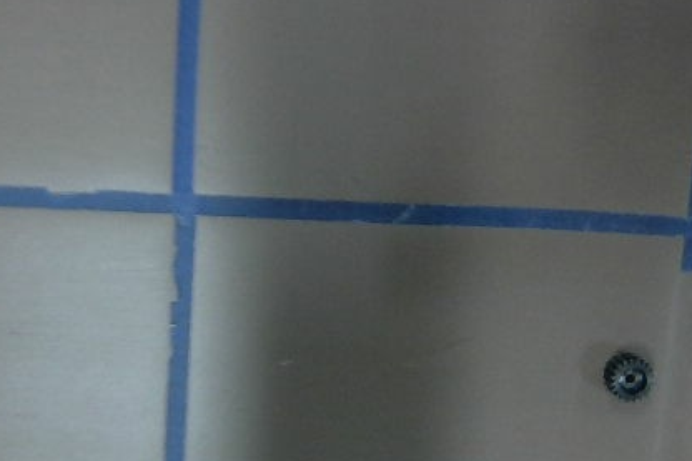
Q: In the real world, how wide is the gear (cm)? Round it.
A: 2
Q: Depth reading at the gear (cm)? Round it.
A: 33
